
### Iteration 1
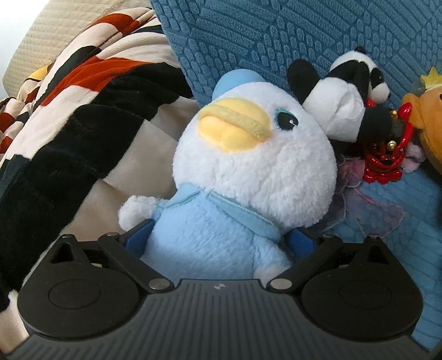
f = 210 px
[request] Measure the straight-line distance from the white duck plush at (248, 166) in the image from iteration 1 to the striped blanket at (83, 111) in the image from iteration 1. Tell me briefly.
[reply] Estimated: 0.173 m.
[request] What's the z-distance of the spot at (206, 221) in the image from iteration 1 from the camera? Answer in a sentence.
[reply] The spot at (206, 221) in the image from iteration 1 sits about 0.105 m away.

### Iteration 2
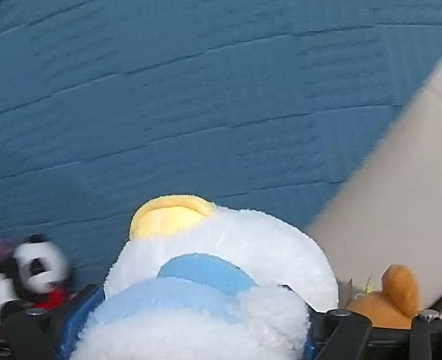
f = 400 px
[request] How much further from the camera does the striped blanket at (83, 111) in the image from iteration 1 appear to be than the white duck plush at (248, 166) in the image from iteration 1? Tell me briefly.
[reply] 0.050 m, approximately.
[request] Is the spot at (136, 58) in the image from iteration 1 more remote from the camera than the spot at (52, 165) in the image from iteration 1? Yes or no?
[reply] Yes.
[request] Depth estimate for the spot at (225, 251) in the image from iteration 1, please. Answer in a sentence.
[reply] That's 0.095 m.
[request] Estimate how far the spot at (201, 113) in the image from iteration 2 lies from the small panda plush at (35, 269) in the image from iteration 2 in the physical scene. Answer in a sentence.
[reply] I'd say 0.213 m.
